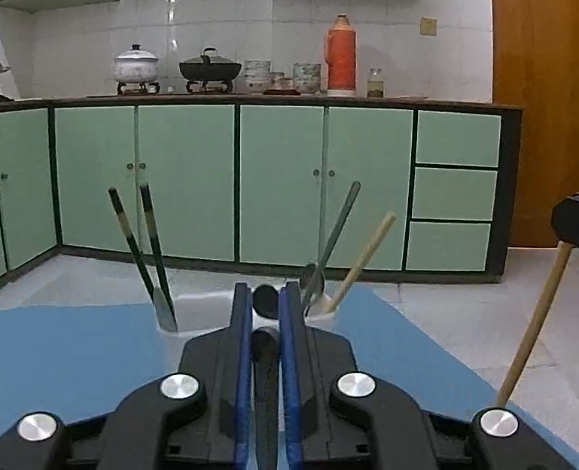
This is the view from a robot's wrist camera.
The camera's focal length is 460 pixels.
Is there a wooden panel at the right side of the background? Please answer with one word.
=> Yes
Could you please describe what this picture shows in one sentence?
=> A black gripper faces a white container holding several thin sticks and utensils on a blue surface, with pale green cabinets and a counter of kitchenware behind it.
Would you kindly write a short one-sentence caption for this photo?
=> A gripper reaches toward a utensil holder in a kitchen.
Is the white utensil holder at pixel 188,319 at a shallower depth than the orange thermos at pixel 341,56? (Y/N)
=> Y
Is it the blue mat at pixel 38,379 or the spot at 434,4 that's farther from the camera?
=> the spot at 434,4
